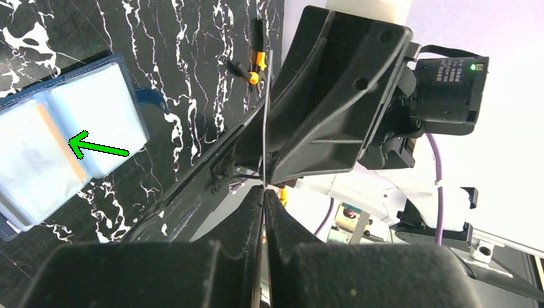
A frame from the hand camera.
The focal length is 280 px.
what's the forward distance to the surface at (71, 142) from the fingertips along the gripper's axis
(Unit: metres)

0.08

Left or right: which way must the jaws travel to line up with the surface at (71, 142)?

left

